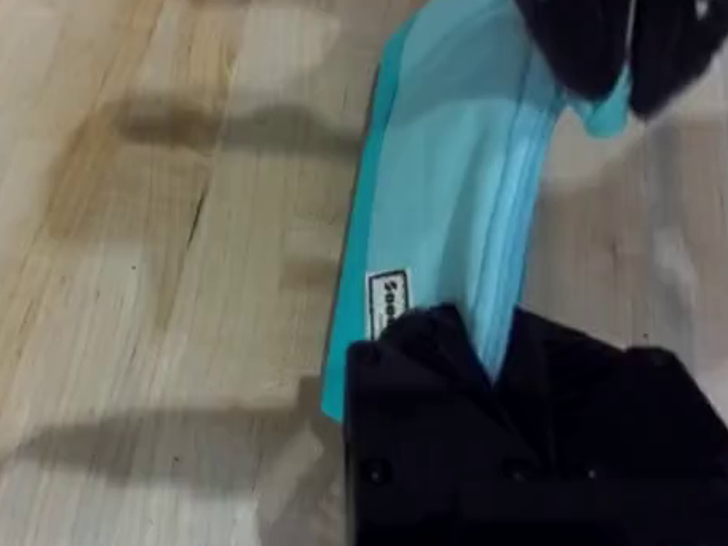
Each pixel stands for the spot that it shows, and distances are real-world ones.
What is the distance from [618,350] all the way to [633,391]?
0.02 meters

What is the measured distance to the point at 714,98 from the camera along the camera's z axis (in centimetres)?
35.4

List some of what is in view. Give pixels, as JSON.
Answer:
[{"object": "small white label", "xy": [385, 307]}]

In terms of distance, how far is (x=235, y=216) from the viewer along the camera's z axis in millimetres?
279

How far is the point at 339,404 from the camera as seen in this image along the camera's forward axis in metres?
0.24

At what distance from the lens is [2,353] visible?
240mm

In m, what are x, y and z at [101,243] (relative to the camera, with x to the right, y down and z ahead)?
(-0.121, -0.014, 0.263)

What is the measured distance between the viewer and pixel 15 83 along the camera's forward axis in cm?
28.4

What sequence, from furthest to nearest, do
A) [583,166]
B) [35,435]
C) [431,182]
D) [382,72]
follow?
[583,166] → [382,72] → [35,435] → [431,182]

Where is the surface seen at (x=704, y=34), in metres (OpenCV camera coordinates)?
(0.094, -0.066, 0.166)

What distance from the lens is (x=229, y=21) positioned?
318 millimetres

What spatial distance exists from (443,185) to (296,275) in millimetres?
99

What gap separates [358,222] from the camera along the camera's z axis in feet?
0.88

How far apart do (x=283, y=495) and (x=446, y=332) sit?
0.12m

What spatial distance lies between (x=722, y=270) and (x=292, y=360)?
22.8 cm

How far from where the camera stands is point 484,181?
19.0 centimetres

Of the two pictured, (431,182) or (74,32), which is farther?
(74,32)

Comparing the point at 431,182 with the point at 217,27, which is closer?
the point at 431,182
